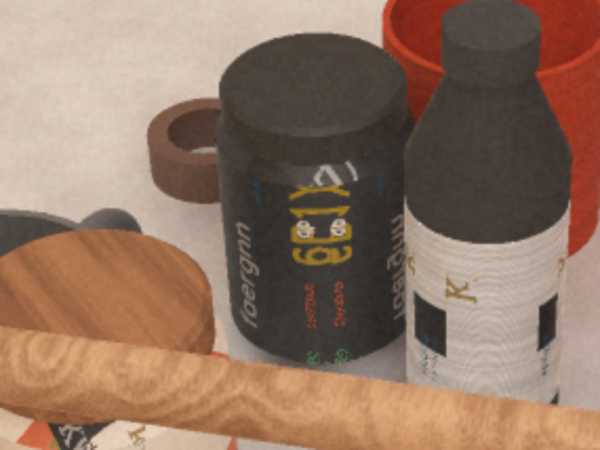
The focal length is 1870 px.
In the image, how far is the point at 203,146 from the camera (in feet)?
2.578

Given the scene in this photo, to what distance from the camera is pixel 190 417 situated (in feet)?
1.038

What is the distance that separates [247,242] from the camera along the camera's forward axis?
64.6 cm

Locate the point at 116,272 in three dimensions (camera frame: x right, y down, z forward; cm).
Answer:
(-4.8, 1.2, 49.3)

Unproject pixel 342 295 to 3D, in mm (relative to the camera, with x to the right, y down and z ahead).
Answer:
(15, 24, 647)

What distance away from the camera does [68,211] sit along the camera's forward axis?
754 millimetres

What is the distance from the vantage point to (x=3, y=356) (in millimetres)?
324

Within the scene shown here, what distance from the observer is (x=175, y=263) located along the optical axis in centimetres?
49.4

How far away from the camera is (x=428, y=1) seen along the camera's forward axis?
28.45 inches

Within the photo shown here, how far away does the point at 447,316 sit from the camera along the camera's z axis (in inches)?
23.51

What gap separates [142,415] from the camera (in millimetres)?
319
